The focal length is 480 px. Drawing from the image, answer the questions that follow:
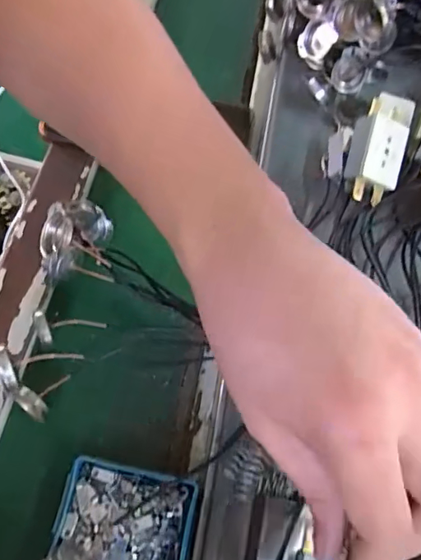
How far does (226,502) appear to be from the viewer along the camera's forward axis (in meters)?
0.256

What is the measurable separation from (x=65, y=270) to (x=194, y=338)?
0.092 metres

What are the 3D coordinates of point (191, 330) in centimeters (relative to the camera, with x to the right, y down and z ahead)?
(-1.2, 3.2, 30.2)

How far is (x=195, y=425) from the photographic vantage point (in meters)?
0.301

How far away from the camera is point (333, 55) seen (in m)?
0.396

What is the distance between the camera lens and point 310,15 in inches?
15.27

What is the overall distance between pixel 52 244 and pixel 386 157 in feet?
0.670

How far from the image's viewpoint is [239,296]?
16.5cm

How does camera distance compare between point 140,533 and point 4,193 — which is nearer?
point 140,533

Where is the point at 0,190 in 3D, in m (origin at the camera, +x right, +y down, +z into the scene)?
(-0.357, -0.152, 0.825)

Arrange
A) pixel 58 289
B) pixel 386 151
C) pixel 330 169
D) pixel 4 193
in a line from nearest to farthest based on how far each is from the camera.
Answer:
pixel 386 151 → pixel 58 289 → pixel 330 169 → pixel 4 193

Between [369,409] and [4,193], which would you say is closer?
[369,409]

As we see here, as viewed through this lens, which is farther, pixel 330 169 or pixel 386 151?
pixel 330 169

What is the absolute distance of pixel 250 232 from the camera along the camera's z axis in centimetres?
17.7

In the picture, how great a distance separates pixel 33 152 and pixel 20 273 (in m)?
0.597

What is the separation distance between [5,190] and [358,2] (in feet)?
2.156

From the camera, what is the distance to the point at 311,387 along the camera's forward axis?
152 millimetres

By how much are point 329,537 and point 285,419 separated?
56 millimetres

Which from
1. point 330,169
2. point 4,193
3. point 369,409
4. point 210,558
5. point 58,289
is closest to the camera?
point 369,409

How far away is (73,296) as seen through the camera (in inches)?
12.32

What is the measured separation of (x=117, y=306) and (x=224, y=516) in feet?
0.463

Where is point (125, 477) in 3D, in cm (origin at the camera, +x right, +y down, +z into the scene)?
(-4.8, 11.3, 27.1)

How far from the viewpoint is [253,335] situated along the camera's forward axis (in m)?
0.165
